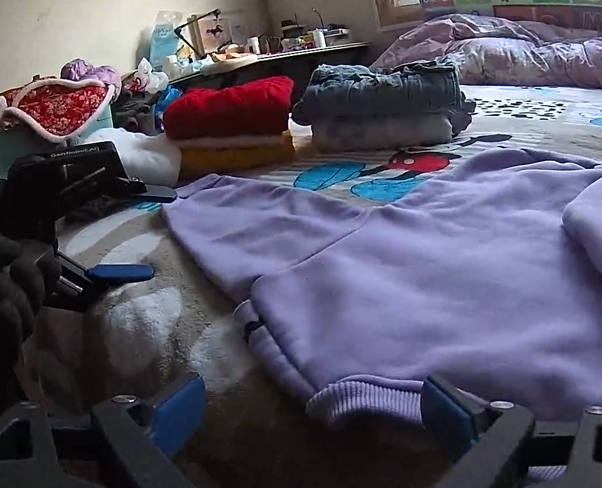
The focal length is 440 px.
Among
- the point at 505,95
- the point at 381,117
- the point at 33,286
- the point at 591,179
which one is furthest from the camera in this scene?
the point at 505,95

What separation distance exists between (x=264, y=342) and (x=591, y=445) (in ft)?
0.595

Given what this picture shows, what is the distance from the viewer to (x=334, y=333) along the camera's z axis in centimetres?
21.7

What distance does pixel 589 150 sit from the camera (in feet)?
1.570

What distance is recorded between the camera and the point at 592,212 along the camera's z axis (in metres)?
0.257

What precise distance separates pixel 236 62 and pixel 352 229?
1.299m

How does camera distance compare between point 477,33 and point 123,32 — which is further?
point 123,32

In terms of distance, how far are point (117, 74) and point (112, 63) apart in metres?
0.461

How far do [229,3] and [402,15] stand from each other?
37.07 inches

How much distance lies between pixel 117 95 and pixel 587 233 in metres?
1.517

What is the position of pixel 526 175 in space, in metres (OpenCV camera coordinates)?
(0.211, -0.068, 0.373)

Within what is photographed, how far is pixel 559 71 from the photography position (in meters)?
1.209

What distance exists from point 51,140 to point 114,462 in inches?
51.29

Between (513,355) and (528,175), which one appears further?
(528,175)

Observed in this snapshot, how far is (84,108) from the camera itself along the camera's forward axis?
119.2cm

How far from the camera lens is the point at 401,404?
166mm

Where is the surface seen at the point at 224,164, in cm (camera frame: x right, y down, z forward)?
(-11.4, -12.1, 65.1)

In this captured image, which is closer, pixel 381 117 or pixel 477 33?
pixel 381 117

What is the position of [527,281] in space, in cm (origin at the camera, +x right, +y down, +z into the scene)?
(13.5, 2.1, 23.7)

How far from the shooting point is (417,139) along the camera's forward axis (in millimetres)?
612

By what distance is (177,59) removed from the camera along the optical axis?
5.641ft

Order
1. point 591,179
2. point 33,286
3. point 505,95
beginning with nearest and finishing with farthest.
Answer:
point 33,286 → point 591,179 → point 505,95

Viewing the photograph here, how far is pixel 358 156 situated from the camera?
0.607m
